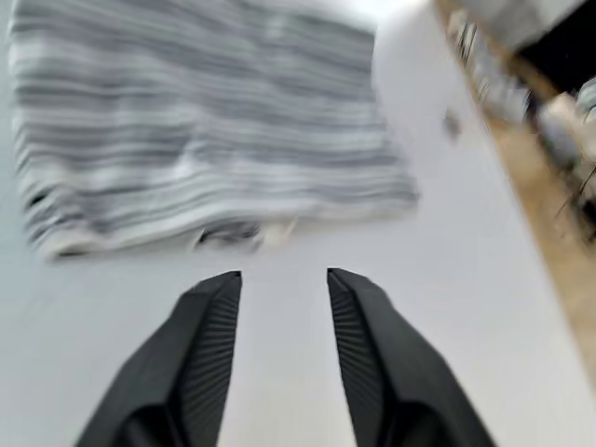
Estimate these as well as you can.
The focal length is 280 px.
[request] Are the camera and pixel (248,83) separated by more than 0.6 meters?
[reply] No
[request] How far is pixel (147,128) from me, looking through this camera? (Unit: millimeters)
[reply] 192 millimeters
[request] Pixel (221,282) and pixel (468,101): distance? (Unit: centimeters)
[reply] 52.6 centimeters
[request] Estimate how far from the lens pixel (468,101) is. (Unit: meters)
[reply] 0.449 meters
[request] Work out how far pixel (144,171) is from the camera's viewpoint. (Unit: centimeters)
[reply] 18.4 centimeters
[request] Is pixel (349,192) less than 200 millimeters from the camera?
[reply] No
